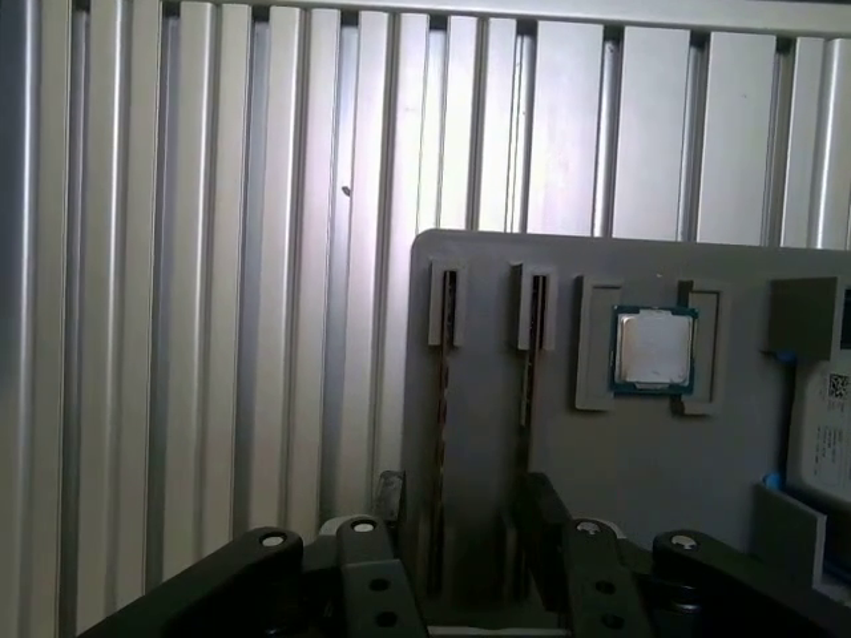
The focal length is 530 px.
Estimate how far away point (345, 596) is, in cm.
8.5
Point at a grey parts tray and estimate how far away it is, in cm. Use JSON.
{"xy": [654, 464], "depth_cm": 23.5}
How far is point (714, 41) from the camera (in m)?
0.234
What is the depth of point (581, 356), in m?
0.222
